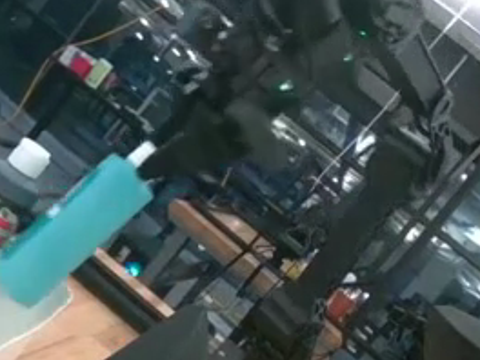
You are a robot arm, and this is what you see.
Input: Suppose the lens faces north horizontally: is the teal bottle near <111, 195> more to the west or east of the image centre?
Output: West
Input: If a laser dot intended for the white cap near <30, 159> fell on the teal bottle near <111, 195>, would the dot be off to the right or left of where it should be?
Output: Right
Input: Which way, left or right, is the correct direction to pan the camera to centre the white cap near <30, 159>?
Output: Left
